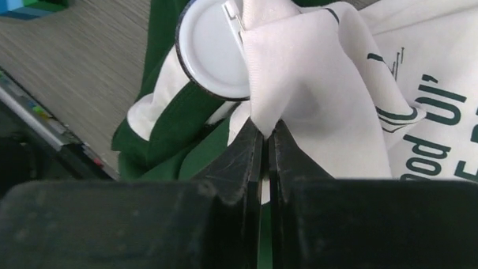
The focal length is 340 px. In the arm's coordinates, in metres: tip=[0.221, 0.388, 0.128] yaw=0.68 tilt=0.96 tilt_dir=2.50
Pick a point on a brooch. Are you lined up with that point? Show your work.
Brooch: pixel (211, 51)
Where the gripper would land if lowered vertically: (318, 115)
Offset right in the image ≈ -0.014 m
Offset up in the image ≈ 0.031 m
Image right, in the arm's axes = (cos(yaw), sin(yaw)) = (cos(0.68), sin(0.68)) = (0.778, 0.629)
Image up, in the arm's axes = (-sin(yaw), cos(yaw)) = (-0.629, 0.778)
Move = offset right × image right + offset up × image up = -0.014 × (0.778, 0.629) + 0.031 × (-0.629, 0.778) = (-0.030, 0.015) m
New position = tip + move = (0.221, 0.388) + (-0.030, 0.015) = (0.191, 0.403) m
Distance to move = √((-0.030)² + 0.015²) = 0.034 m
Lined up (within 0.02 m)? 0.034 ≥ 0.02, so no
